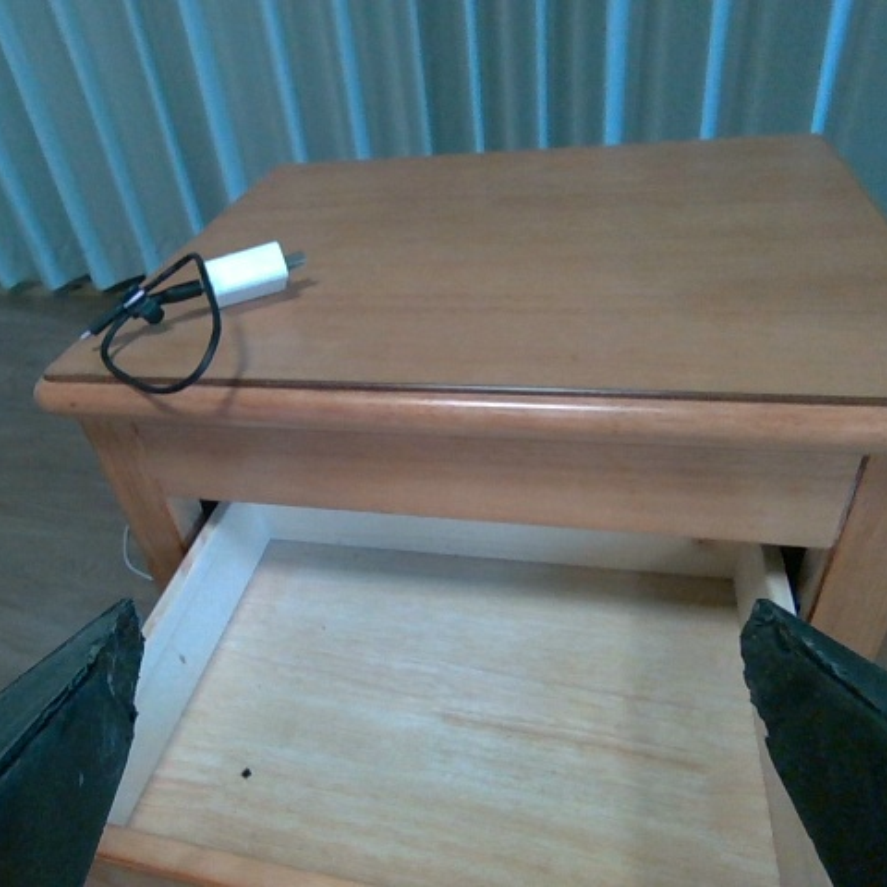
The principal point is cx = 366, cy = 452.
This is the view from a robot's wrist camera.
If the camera's axes are x right, y down, z forward, what are the coordinates of the charger relative to the camera, in centimetres?
(-7.0, -10.7, 44.1)

